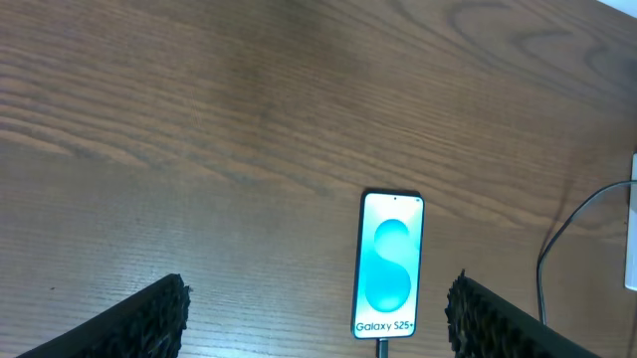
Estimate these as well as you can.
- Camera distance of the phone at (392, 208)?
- The depth is 355 mm.
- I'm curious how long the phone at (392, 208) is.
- Maybe 158 mm.
